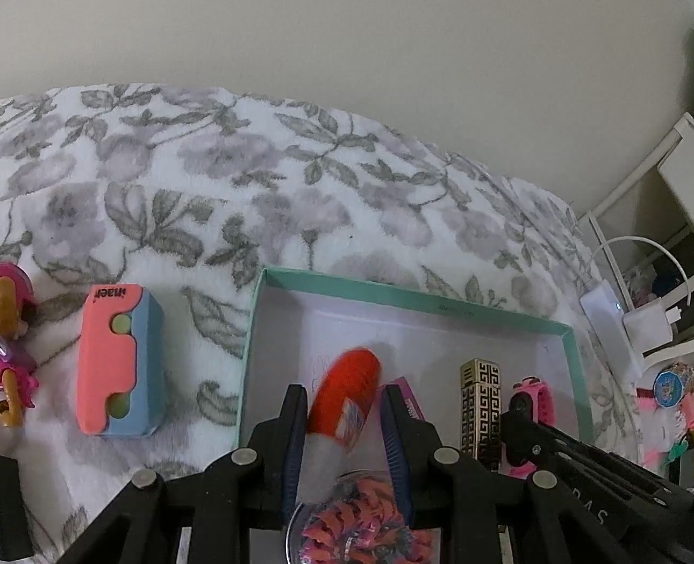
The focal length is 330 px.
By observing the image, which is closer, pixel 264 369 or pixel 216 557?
pixel 216 557

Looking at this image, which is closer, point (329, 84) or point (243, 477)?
point (243, 477)

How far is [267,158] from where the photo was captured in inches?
9.02

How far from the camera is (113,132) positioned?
0.648 feet

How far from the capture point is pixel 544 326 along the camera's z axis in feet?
0.678

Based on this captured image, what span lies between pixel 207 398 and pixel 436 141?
350 mm

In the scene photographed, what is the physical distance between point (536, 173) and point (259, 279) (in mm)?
423

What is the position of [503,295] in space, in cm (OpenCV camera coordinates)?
(12.5, 0.9, 24.3)

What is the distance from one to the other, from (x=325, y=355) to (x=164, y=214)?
12.1cm

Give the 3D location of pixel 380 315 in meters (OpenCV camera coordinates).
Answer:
(0.019, 0.018, 0.183)

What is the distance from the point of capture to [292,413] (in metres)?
0.093

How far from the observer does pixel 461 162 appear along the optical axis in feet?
1.094

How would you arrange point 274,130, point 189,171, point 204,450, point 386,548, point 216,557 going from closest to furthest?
point 216,557 → point 386,548 → point 204,450 → point 189,171 → point 274,130

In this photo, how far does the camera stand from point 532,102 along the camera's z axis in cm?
30.8

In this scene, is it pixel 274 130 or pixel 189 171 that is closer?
pixel 189 171

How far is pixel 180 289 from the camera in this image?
0.519ft

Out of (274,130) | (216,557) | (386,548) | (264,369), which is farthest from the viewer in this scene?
(274,130)

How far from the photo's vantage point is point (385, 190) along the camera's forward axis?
254 millimetres

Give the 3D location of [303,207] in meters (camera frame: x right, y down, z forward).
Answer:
(-0.028, -0.050, 0.214)

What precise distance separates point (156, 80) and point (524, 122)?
1.375ft

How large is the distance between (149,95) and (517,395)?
0.380m

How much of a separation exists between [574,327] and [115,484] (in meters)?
0.367

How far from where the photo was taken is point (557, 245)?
12.21 inches
